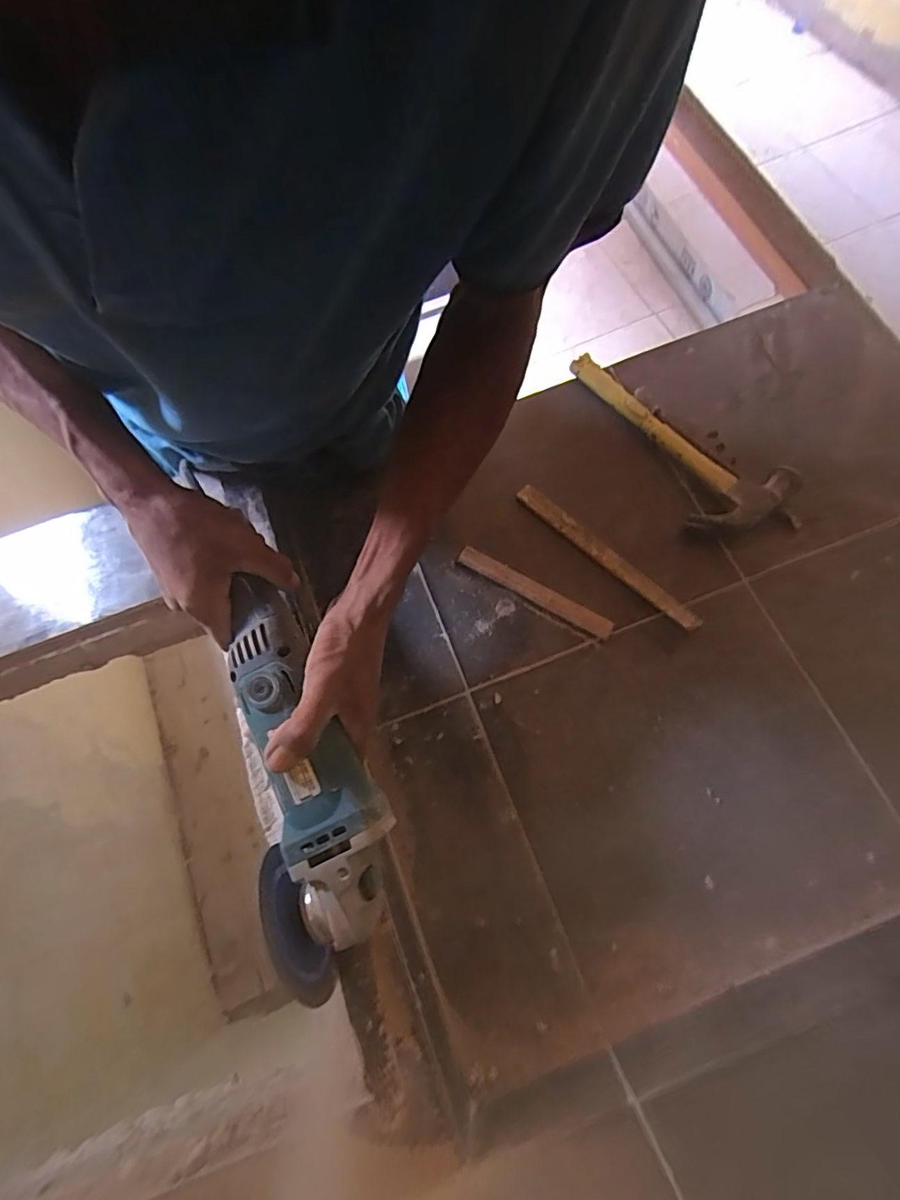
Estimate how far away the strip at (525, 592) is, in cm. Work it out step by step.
Edge pixels: (458, 554), (610, 634)
True span across the line of sight ~ 17.5 cm
Span in the image = sqrt((610 - 458)**2 + (634 - 554)**2) = 172 px
Focal length ~ 540 px
Distance from the camera = focal length * true span / span in the image = 540 * 17.5 / 172 = 54.9 cm
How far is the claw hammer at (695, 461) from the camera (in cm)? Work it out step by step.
Edge pixels: (569, 367), (792, 494)
True span across the line of sight ~ 27.8 cm
Span in the image = sqrt((792 - 569)**2 + (494 - 367)**2) = 257 px
Distance from the camera = focal length * true span / span in the image = 540 * 27.8 / 257 = 58.4 cm
